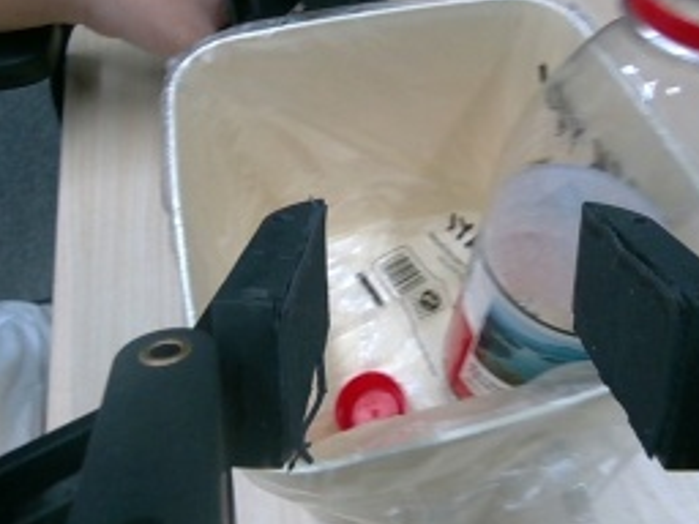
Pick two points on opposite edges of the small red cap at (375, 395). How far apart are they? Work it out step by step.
True span ≈ 2.9 cm
Edges: (337, 406), (400, 388)
Apparent span = √((400 - 337)² + (406 - 388)²) = 66 px
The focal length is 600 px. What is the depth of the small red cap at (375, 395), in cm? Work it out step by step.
Distance from the camera = focal length · true span / apparent span = 600 · 2.9 / 66 = 26.4 cm
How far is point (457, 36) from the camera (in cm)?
24.5
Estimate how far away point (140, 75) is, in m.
0.406
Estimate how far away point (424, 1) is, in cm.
23.2
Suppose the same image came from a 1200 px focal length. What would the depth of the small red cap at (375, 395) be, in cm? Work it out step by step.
Distance from the camera = focal length · true span / apparent span = 1200 · 2.9 / 66 = 52.7 cm
